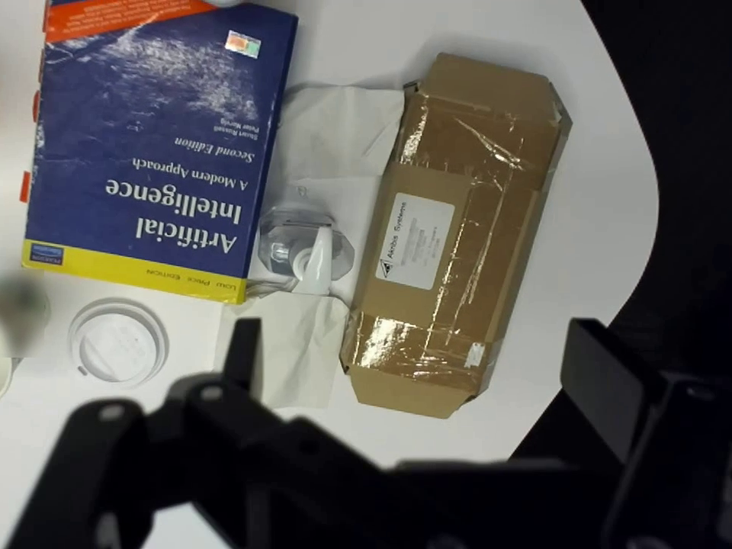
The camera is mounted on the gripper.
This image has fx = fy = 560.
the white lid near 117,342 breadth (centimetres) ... 9.2
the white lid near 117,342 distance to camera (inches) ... 20.4
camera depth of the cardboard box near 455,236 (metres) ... 0.484
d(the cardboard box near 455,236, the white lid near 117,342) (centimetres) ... 32.0
